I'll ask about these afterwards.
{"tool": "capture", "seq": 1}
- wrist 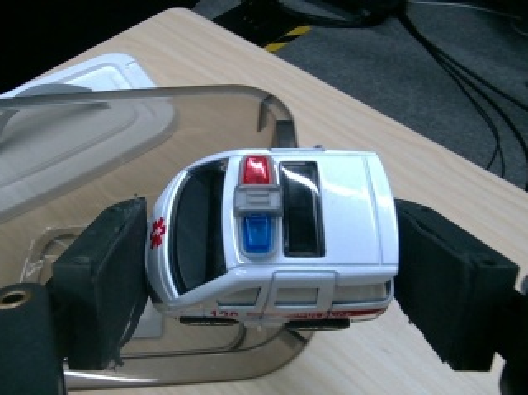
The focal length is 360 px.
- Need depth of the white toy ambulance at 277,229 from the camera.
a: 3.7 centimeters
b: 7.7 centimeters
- b
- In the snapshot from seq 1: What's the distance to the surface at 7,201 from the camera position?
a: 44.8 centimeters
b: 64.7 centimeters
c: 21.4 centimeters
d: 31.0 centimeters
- d
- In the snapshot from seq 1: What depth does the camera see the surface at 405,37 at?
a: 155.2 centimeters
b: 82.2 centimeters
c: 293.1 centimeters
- a
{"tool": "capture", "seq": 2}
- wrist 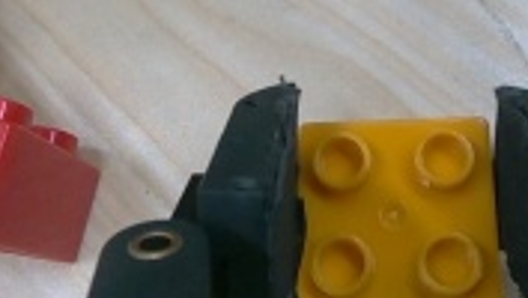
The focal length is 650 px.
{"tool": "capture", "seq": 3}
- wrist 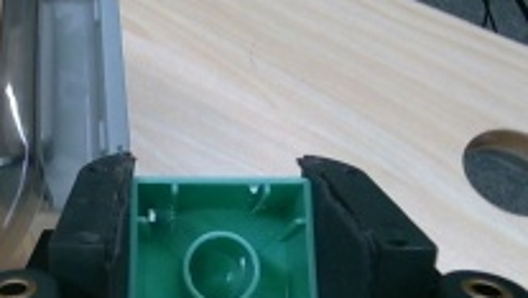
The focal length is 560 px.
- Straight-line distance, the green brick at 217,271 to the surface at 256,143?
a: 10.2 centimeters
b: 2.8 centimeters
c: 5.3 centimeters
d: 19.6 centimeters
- d
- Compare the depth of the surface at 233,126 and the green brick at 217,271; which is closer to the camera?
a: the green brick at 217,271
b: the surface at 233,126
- a
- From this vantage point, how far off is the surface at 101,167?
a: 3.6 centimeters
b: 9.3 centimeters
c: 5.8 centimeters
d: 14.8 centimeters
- b
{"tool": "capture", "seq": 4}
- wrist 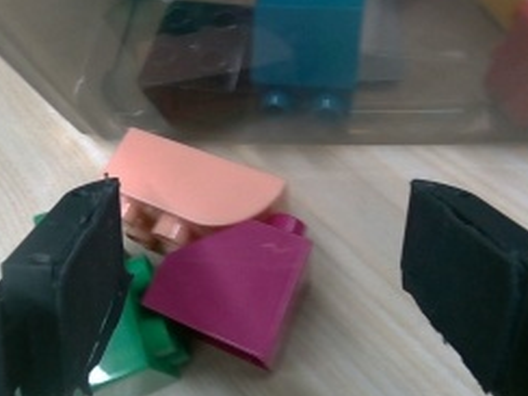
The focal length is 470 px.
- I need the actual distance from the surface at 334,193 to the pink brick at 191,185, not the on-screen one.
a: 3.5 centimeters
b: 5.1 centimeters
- b
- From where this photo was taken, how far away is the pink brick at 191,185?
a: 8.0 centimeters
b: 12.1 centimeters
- b
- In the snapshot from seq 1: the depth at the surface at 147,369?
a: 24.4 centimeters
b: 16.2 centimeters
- a
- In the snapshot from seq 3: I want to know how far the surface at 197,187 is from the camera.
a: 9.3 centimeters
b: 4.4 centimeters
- a
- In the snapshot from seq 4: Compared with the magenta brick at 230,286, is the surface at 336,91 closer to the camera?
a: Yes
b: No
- b
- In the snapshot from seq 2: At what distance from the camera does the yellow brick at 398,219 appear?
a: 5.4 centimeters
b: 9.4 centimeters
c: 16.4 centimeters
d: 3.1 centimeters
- b
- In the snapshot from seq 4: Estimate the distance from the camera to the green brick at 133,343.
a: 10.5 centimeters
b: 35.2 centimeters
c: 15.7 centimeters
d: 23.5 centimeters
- a
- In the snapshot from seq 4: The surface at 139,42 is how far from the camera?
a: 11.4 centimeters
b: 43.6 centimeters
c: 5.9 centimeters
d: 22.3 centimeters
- a
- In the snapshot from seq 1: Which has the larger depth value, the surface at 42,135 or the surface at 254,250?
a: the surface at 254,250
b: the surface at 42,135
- b
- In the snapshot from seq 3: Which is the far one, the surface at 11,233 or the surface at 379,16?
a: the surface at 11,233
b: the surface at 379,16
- b
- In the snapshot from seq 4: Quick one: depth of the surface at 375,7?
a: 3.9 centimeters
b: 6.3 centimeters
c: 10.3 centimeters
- c
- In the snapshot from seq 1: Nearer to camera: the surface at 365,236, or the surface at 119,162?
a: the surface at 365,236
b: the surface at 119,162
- a
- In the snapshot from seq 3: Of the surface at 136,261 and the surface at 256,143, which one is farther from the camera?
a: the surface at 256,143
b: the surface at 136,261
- a
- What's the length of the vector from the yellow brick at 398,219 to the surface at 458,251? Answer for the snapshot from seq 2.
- 1.0 centimeters
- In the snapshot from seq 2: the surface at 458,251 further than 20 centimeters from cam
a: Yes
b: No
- b
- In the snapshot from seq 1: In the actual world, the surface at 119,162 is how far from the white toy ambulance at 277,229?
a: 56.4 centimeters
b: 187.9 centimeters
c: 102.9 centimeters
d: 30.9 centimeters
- d
